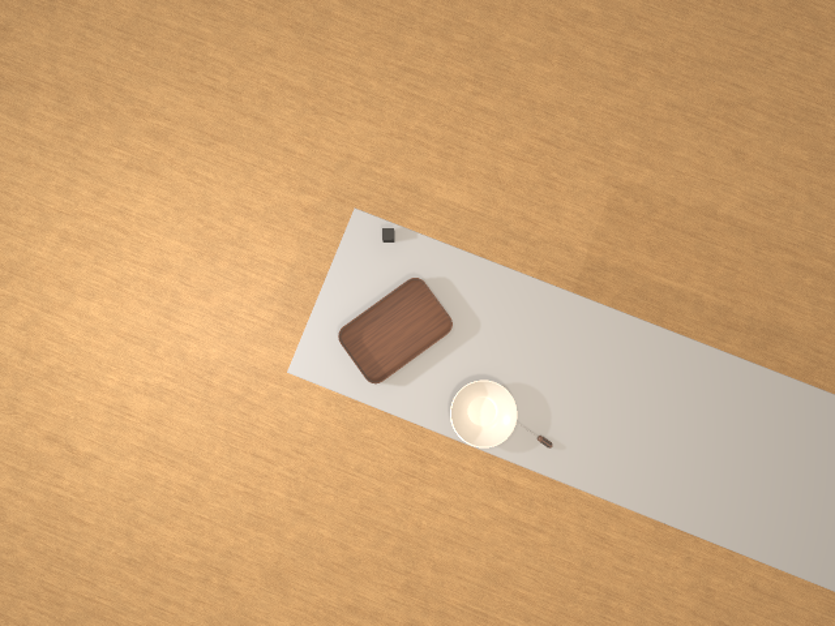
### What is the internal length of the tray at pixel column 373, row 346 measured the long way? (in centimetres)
Approximately 28.5 centimeters.

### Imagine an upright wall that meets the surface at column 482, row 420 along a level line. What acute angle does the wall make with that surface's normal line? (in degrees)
Approximately 1 degree.

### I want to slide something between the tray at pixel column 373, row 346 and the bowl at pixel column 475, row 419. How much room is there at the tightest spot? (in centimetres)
Approximately 14.2 centimeters.

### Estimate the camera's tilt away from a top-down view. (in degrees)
Approximately 4 degrees.

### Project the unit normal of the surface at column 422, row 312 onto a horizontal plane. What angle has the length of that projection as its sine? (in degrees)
Approximately 0 degrees.

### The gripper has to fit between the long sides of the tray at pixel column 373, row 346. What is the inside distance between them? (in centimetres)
Approximately 18.3 centimeters.

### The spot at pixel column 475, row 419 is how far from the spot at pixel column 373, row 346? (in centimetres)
Approximately 35.4 centimeters.

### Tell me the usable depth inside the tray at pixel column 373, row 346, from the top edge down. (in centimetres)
Approximately 3.4 centimeters.

